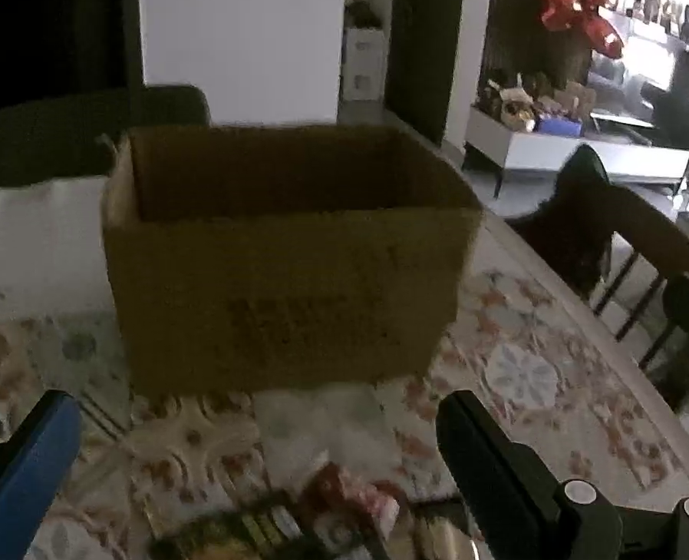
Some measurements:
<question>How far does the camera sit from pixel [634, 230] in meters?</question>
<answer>Approx. 0.58 m</answer>
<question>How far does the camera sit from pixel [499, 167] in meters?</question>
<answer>Approx. 2.30 m</answer>
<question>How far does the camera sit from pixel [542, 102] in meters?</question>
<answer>Approx. 2.24 m</answer>
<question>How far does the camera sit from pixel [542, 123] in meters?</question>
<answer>Approx. 2.14 m</answer>
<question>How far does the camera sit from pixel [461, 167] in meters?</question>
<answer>Approx. 2.60 m</answer>
